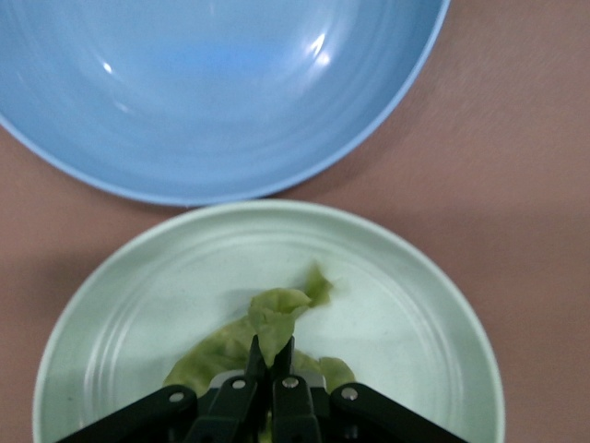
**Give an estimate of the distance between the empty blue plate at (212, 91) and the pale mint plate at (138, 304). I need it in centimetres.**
Somewhere around 9.6 centimetres.

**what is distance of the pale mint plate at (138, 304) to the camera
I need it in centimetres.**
That's 15.2 centimetres.

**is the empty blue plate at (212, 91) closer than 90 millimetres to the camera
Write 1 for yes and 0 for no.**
0

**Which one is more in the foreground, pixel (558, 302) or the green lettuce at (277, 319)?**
It looks like the green lettuce at (277, 319) is nearer.

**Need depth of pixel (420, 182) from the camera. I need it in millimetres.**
Somewhere near 163 millimetres.

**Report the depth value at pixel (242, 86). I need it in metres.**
The depth is 0.151 metres.

